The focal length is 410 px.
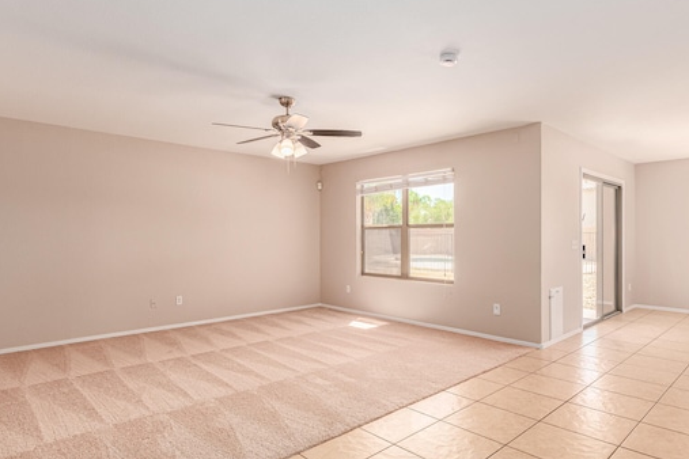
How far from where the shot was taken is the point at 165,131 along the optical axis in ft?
16.2

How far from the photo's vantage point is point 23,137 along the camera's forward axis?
457 cm

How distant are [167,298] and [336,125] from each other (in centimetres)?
315

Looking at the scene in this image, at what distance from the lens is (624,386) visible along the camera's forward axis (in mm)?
3225

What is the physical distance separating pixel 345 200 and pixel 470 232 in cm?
234

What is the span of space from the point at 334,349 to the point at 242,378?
1.15 meters

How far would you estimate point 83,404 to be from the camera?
3096 mm

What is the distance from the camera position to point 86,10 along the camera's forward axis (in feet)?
7.65

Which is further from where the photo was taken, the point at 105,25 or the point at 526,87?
the point at 526,87

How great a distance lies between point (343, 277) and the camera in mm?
6699

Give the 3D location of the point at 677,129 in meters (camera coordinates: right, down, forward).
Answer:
(3.76, -1.12, 4.47)

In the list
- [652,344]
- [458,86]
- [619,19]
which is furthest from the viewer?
[652,344]

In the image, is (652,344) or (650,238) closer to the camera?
(652,344)

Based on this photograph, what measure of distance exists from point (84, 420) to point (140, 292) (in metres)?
2.62

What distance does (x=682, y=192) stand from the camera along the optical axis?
19.9ft

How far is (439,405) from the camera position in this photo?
117 inches

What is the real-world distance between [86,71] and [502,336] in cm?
468

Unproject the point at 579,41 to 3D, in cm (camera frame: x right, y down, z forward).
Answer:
(147, -117, 252)

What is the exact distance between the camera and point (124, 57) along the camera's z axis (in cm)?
294

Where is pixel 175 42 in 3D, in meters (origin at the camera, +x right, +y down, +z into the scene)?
(-1.06, -1.18, 2.69)

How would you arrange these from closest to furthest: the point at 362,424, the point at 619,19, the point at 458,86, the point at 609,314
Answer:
1. the point at 619,19
2. the point at 362,424
3. the point at 458,86
4. the point at 609,314

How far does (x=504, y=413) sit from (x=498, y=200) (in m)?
2.59
